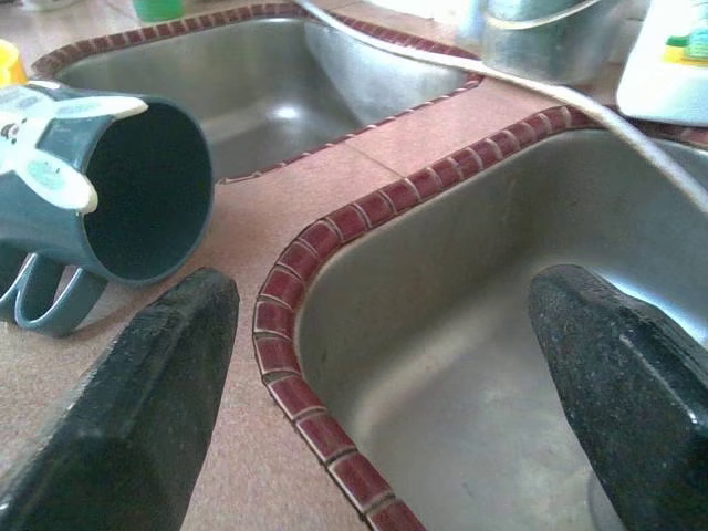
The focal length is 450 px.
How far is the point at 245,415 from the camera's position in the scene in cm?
15.9

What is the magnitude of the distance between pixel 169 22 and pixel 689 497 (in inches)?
27.10

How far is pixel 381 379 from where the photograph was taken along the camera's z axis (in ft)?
1.09

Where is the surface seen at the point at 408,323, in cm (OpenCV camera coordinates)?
(4.1, 4.8, 33.4)

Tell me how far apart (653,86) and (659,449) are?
1.041ft

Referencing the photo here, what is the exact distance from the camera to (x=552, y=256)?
1.305 feet

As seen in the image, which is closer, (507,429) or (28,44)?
(507,429)

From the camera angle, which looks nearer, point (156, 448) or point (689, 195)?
point (156, 448)

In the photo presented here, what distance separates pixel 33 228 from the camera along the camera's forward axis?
17.7 cm

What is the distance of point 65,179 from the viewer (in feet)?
0.53

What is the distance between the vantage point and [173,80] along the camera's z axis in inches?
23.60

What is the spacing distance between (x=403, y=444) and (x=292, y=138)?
491 mm

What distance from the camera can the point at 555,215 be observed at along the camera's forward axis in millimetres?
374

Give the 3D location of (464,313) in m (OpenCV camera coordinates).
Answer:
(0.093, 0.045, 0.373)

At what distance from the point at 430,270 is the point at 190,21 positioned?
509mm

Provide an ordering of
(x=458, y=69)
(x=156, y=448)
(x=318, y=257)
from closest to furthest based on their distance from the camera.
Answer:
1. (x=156, y=448)
2. (x=318, y=257)
3. (x=458, y=69)

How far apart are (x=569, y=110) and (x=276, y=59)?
0.45 metres

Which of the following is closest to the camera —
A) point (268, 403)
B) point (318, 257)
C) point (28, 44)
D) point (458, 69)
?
point (268, 403)

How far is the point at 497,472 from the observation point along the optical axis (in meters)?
0.30

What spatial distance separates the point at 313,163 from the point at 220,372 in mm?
222

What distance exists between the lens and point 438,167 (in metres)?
0.28

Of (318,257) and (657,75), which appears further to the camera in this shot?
(657,75)

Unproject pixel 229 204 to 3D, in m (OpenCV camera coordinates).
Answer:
(-0.073, -0.033, 0.260)
